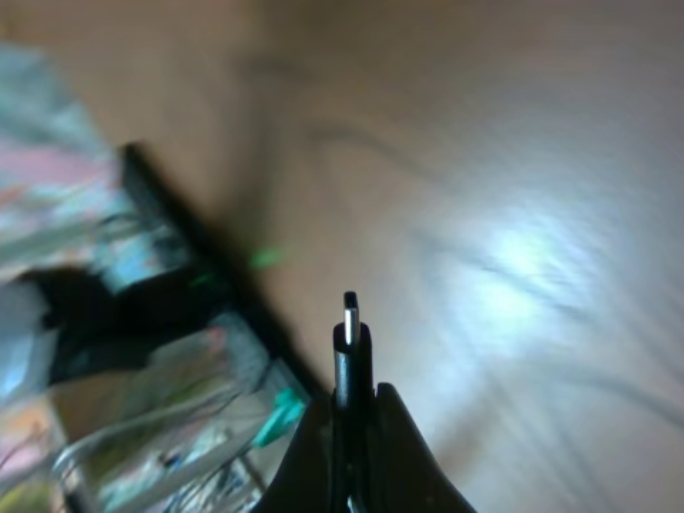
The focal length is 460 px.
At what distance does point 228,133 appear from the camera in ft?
1.275

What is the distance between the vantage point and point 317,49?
0.296 meters

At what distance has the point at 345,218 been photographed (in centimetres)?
31.8

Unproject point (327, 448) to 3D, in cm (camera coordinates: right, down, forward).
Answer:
(-0.2, 3.0, 7.2)

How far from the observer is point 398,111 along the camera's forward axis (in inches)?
10.47

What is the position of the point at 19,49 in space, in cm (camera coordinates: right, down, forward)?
(-50.6, -32.5, 71.2)

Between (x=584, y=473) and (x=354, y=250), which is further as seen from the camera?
(x=354, y=250)

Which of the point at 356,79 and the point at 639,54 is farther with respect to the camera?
the point at 356,79

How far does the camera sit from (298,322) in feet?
1.271

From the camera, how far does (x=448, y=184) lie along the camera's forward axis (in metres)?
0.255

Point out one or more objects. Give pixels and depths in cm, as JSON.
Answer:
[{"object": "charger", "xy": [349, 331], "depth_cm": 8.7}]

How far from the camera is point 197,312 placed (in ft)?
1.307

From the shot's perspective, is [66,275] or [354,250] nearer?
[354,250]

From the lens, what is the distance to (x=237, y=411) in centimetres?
38.3

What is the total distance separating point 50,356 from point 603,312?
342 millimetres

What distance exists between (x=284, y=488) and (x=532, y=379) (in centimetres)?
22.0

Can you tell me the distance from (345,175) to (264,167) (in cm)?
8.9

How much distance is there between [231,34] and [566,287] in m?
0.298
